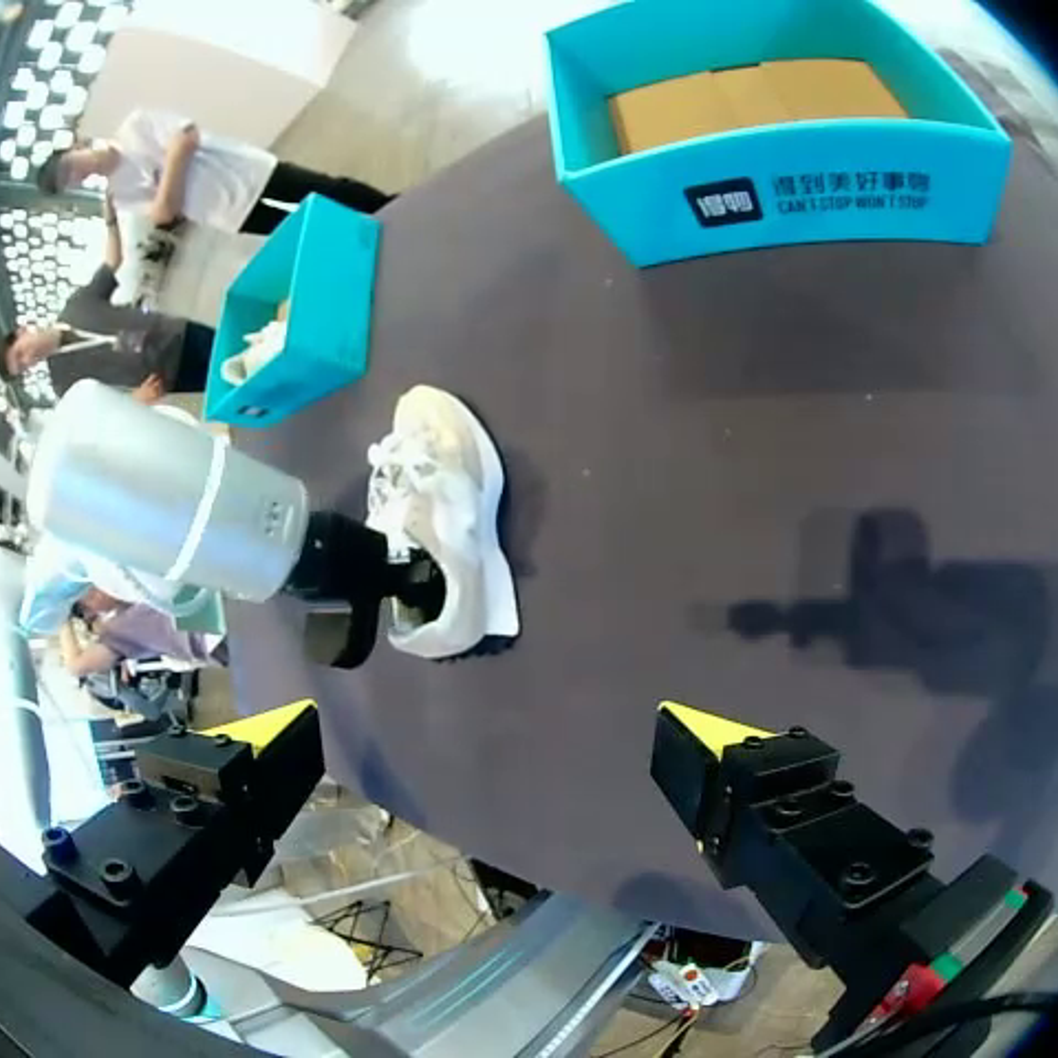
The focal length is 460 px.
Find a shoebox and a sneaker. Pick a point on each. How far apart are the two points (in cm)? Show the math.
Shoebox: at (309, 276), depth ≈ 54.0 cm
Sneaker: at (437, 472), depth ≈ 41.8 cm
Difference across the image ≈ 37.2 cm
Depth difference = 54.0 − 41.8 = 12.2 cm
Distance = √(difference across the image² + depth difference²) = √(37.2² + 12.2²) = 39.1 cm
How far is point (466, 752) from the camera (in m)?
0.50
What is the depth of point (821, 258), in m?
0.26
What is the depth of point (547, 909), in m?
0.66
